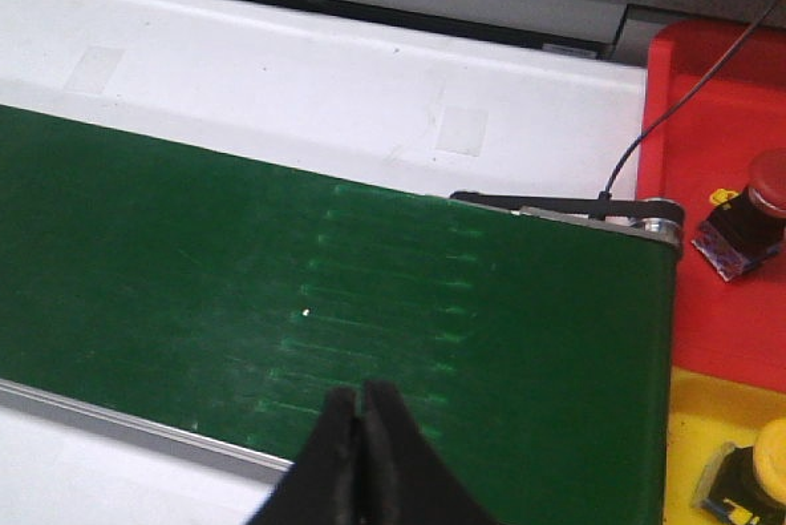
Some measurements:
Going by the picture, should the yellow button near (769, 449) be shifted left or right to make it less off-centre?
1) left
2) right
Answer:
1
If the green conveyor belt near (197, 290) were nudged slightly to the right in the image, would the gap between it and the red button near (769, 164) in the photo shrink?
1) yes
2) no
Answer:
1
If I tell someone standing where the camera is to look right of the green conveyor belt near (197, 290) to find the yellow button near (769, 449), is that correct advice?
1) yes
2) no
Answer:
1
